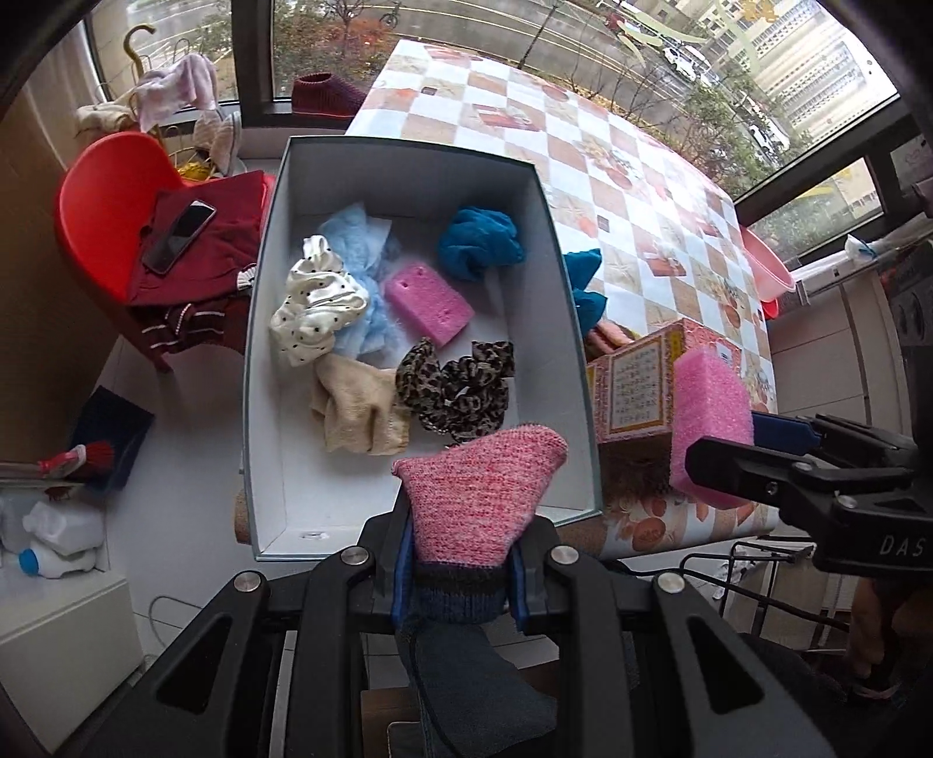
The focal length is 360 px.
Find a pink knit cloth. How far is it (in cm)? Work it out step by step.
Location: (474, 495)
Opposite edges: (413, 523), (549, 483)
Apparent span = √((549 - 413)² + (523 - 483)²) = 142 px
Real span ≈ 3.8 cm
Depth = focal length · real span / apparent span = 360 · 3.8 / 142 = 9.6 cm
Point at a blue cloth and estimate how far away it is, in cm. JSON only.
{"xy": [477, 241], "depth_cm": 26.7}
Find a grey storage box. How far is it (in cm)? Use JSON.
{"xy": [312, 498], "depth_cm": 24.5}
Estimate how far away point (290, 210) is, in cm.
24.3
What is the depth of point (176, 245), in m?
0.449
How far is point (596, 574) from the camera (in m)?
0.071
